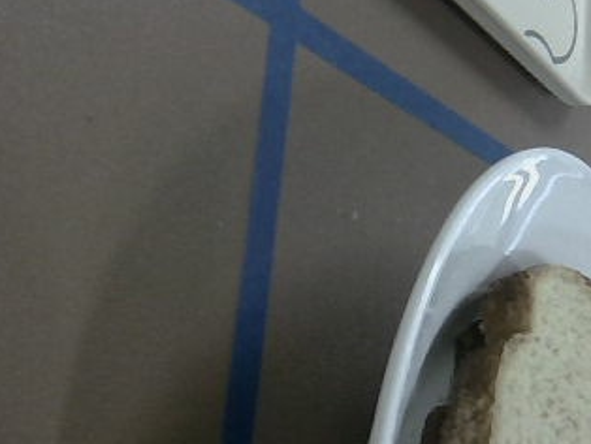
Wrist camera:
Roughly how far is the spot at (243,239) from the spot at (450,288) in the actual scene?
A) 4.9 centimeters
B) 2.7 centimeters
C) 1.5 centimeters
A) 4.9 centimeters
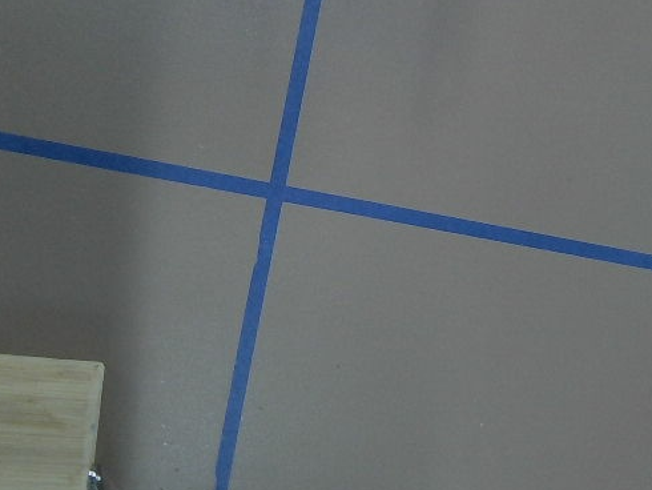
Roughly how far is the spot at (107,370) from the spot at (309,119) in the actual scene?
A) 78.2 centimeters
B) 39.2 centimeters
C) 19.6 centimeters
C) 19.6 centimeters
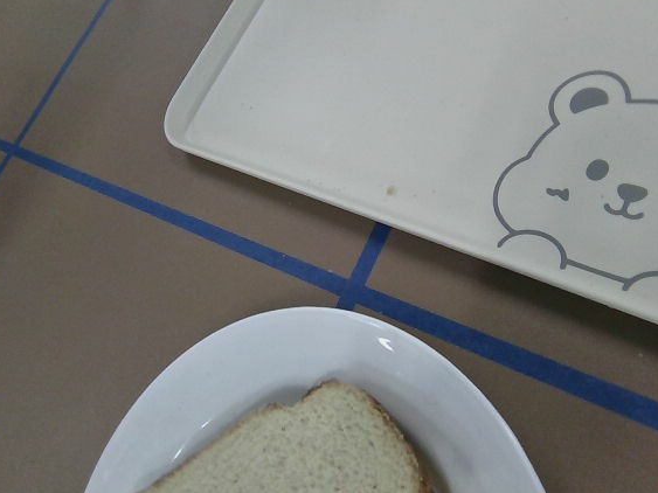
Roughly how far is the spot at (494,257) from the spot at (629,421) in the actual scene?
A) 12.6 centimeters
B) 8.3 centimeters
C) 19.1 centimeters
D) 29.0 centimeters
B) 8.3 centimeters
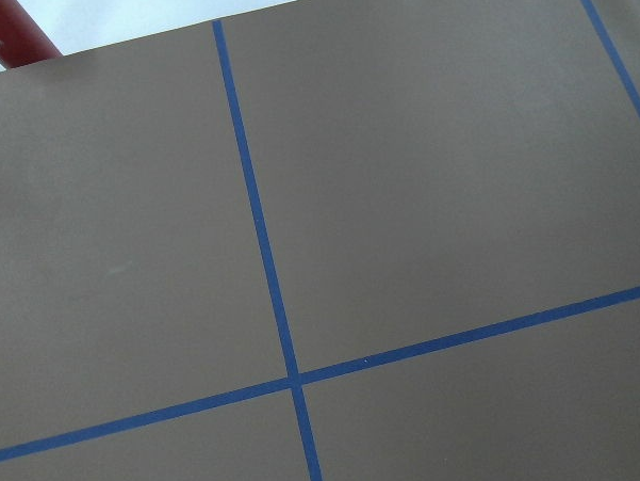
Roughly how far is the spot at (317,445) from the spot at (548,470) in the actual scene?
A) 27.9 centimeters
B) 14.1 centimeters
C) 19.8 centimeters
C) 19.8 centimeters
